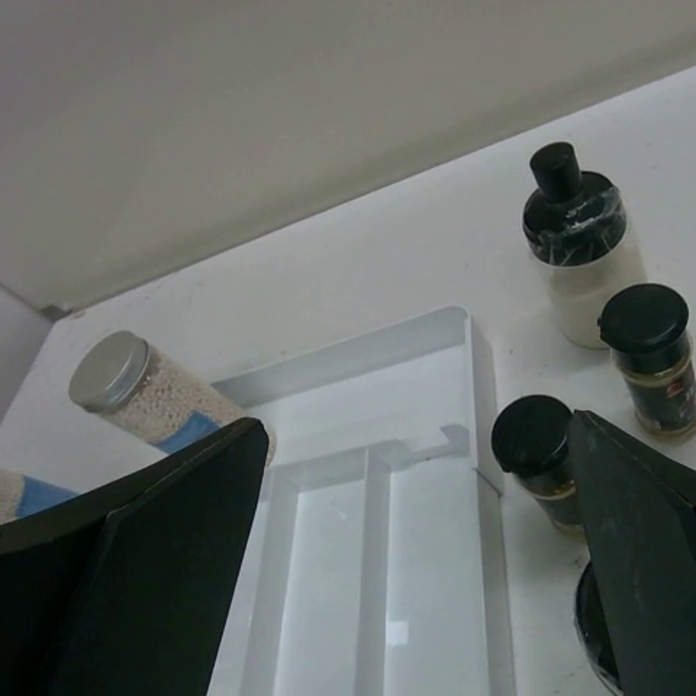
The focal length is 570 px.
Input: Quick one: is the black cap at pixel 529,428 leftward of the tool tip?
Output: No
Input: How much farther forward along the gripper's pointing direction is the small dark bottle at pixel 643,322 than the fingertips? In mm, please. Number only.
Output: 101
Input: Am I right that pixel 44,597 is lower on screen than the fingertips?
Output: Yes
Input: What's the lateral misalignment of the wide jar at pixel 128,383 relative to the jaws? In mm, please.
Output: 192 to the left
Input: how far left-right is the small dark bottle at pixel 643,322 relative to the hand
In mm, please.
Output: 104 to the right
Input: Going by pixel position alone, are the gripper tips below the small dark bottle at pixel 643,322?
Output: Yes
